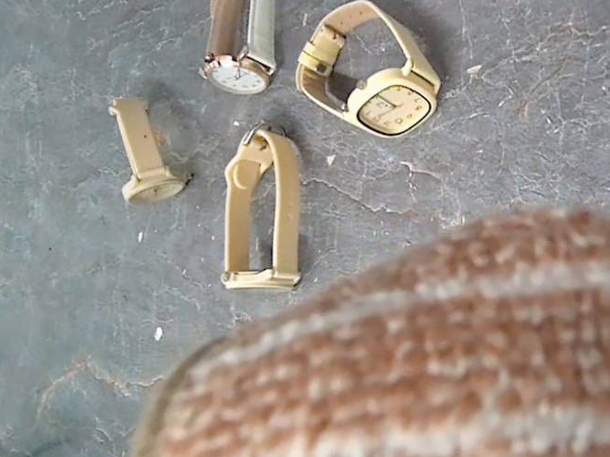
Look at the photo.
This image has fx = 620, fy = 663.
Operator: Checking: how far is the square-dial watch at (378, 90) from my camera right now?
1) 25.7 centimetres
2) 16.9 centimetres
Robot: 1)
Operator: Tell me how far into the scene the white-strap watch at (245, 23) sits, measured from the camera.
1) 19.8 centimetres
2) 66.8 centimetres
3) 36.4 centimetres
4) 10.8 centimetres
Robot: 3)
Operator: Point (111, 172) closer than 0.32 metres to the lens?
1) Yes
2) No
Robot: 2)
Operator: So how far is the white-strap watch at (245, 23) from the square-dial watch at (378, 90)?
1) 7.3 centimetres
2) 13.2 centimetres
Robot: 2)
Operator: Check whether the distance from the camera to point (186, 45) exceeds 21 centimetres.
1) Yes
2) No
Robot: 1)
